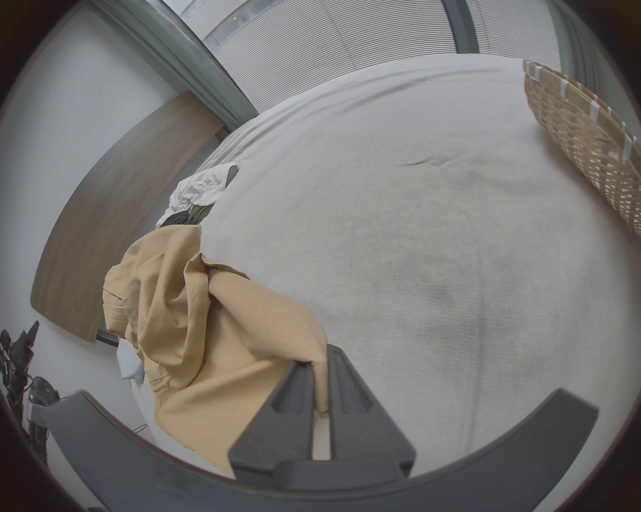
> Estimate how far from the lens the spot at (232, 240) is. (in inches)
9.1 inches
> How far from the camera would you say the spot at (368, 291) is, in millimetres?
114 millimetres
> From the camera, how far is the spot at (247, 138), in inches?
22.2 inches
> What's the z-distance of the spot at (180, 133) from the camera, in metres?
0.713 metres
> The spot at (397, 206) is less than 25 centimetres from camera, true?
yes
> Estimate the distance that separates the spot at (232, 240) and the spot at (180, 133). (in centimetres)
111.0 centimetres
